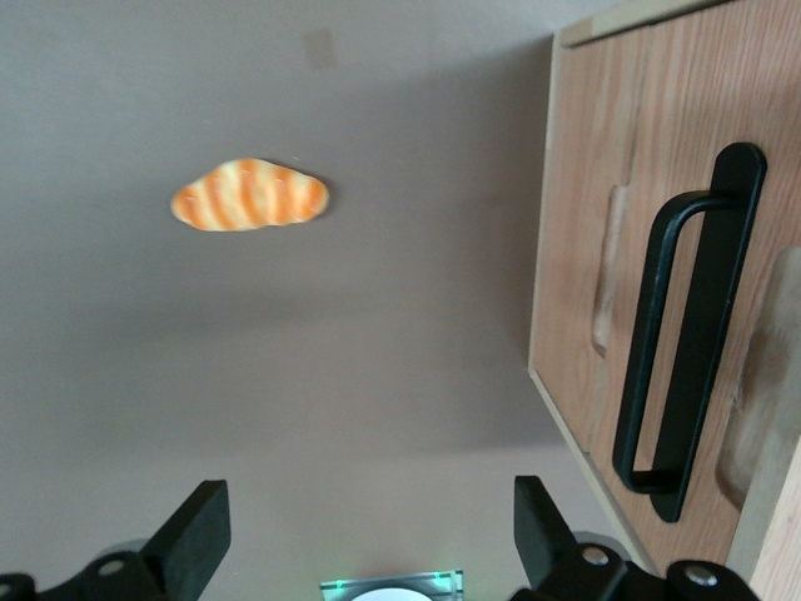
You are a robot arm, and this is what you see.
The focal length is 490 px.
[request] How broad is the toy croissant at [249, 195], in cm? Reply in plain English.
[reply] The physical width of the toy croissant at [249, 195] comes out to 6.1cm.
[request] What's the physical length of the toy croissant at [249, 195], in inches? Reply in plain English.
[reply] Tip to tip, the toy croissant at [249, 195] measures about 5.4in.
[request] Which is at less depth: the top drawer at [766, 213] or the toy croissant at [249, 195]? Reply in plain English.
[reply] In this photo, of the top drawer at [766, 213] and the toy croissant at [249, 195], the one closer to the camera is the top drawer.
